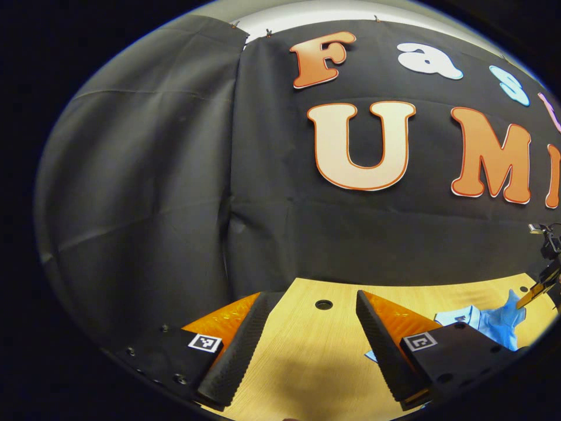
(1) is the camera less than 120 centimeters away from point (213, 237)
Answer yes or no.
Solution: yes
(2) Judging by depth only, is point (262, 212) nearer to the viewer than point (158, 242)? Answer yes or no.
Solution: no
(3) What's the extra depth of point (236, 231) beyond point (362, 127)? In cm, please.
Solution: 17.4
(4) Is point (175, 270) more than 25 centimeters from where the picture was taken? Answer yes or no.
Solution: yes
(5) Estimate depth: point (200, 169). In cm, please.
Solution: 54.7
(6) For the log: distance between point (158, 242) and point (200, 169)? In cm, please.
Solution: 28.3
